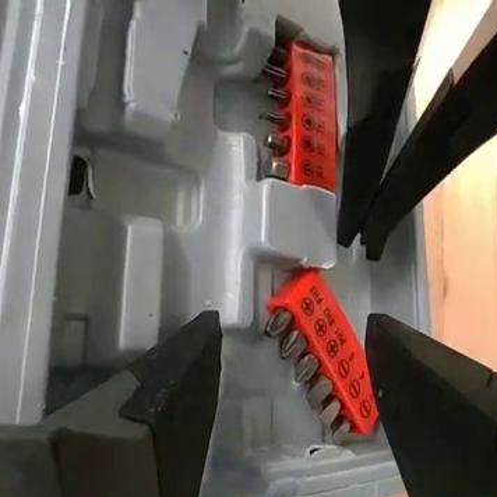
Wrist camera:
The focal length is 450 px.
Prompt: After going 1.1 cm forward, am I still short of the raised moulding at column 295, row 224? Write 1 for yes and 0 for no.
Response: 1

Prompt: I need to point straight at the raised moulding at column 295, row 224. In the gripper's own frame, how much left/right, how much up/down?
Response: 0.3 cm right, 2.0 cm up

